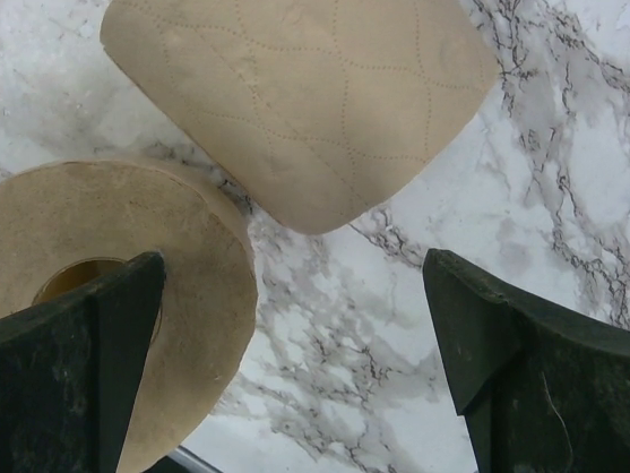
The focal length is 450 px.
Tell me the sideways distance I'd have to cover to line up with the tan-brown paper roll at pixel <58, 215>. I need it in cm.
left 7.2 cm
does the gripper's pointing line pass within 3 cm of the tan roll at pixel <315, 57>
no
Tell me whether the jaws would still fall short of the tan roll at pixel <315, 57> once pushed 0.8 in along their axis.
yes
